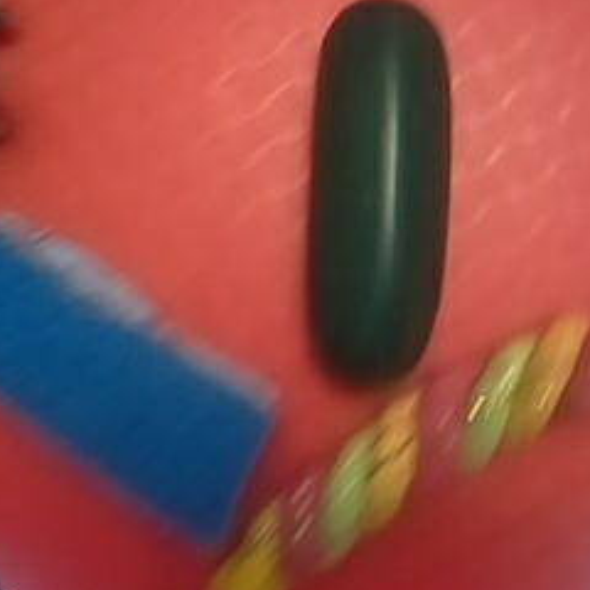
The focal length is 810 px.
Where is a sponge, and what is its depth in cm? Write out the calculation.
Location: (35, 318)
Endpoints: (53, 438), (151, 306)
Size in pixels = √((151 − 53)² + (438 − 306)²) = 164 px
Actual size ≈ 3.3 cm
Depth = focal length × actual size / size in pixels = 810 × 3.3 / 164 = 16.3 cm
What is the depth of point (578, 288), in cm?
16.9
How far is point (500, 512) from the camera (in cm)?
16.7
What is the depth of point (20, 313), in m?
0.163
